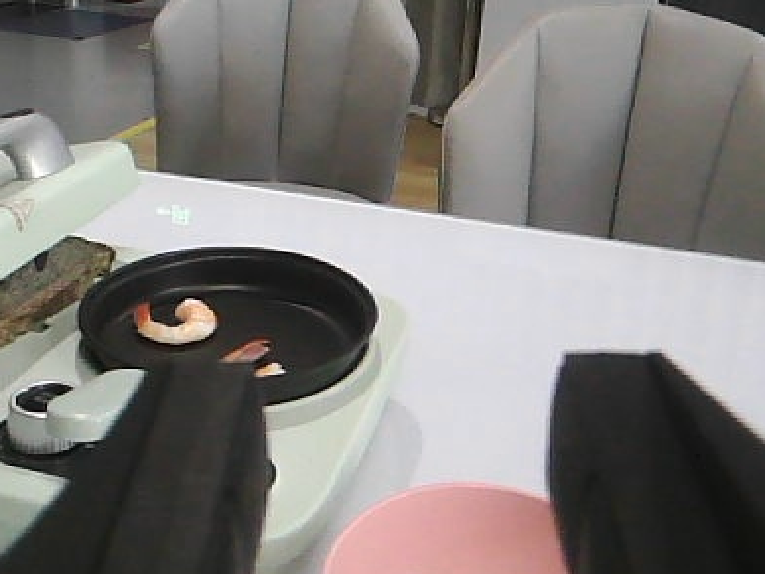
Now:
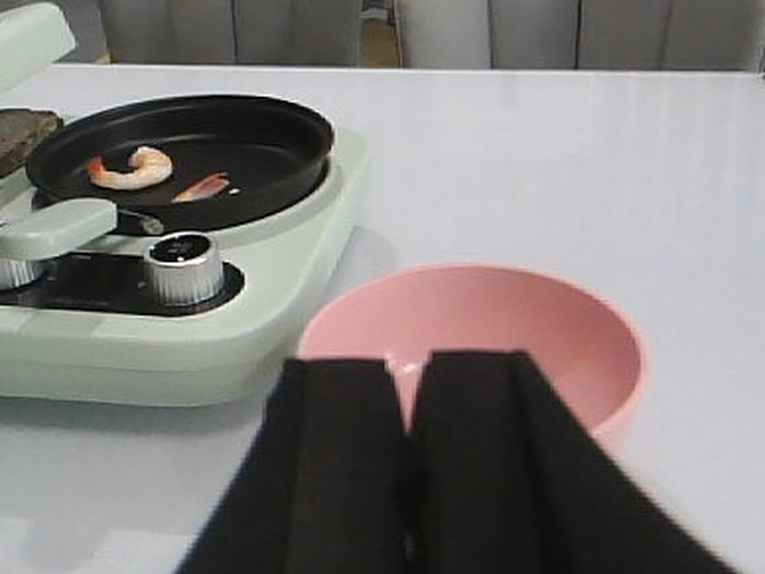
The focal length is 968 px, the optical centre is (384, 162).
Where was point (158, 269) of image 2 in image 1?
hidden
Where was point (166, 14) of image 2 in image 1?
[218, 104]
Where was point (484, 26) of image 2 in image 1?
[526, 166]
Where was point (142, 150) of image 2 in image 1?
[190, 302]
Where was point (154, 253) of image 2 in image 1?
hidden
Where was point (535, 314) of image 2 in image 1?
[558, 546]
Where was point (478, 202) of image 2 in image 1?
[507, 383]
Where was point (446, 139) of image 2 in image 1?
[481, 303]
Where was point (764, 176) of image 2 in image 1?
out of view
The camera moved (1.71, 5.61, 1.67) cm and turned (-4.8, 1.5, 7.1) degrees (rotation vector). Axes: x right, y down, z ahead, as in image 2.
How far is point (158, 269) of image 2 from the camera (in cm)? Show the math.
In image 1: hidden, so can't triangulate
Depth ≈ 40.6 cm
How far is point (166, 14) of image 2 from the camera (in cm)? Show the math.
In image 1: (218, 104)
Lens distortion: small
With the camera's turn undone = (218, 104) rotated by (4.8, -1.5, -7.1) degrees = (179, 45)
Shift in y = 45 - 14 = 31 px
Pixels from centre = 45 - 162 = -117 px
Depth = (focal length × move down - pixels from centre × move ahead) / shift = (968 × 5.61 - (-117) × 1.67) / 31 = (5430.48 - (-195.39)) / 31 = 5625.87 / 31 = 181.5 cm
